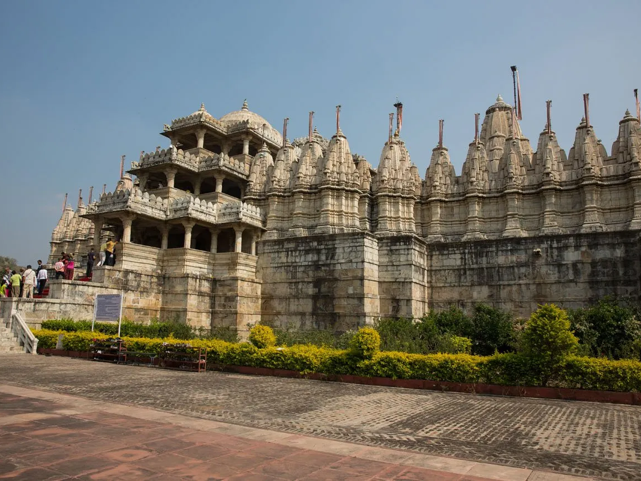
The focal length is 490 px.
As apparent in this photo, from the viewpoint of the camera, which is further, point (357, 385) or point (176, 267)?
point (176, 267)

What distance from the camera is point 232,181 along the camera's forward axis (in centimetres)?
3623

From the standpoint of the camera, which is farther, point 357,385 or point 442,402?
point 357,385

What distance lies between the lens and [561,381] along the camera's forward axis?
41.9ft

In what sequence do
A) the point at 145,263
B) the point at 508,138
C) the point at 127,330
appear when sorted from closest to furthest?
the point at 127,330 → the point at 145,263 → the point at 508,138

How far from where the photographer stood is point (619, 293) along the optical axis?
76.5 ft

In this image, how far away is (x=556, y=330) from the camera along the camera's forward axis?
42.4 ft

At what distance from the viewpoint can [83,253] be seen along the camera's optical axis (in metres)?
44.3

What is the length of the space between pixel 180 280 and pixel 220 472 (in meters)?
21.2

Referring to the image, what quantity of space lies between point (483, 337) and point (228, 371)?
1133cm

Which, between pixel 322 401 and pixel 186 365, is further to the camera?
pixel 186 365

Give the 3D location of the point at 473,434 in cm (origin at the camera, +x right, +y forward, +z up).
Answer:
(267, 846, -339)

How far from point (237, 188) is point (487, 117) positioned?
21259 millimetres

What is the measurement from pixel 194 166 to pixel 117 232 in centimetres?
662

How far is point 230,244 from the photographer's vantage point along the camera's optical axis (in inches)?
1262

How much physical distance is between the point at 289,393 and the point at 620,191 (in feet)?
78.0

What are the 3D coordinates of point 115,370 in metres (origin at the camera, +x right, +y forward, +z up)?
(-6.78, 16.18, -4.28)

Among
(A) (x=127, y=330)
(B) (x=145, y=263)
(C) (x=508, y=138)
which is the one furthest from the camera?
(C) (x=508, y=138)

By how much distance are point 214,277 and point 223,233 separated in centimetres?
574

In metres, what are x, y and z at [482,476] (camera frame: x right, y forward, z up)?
(2.03, 6.09, -2.97)

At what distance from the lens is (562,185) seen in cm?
2854

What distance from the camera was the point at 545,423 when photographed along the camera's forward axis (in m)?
9.44

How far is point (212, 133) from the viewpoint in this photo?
36123 mm
